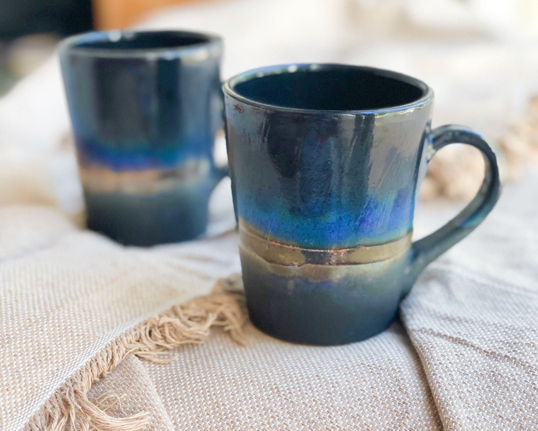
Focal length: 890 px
the camera and the blurred mug in background at <145, 130> less than 100 cm apart?
Answer:
yes
What's the depth to the mug handle at <468, 213>? I need it in cm.
Answer:
about 39.7 cm
Check whether the distance from the camera to the ceramic mug at <335, 195> is below 60 cm.
Answer:
yes
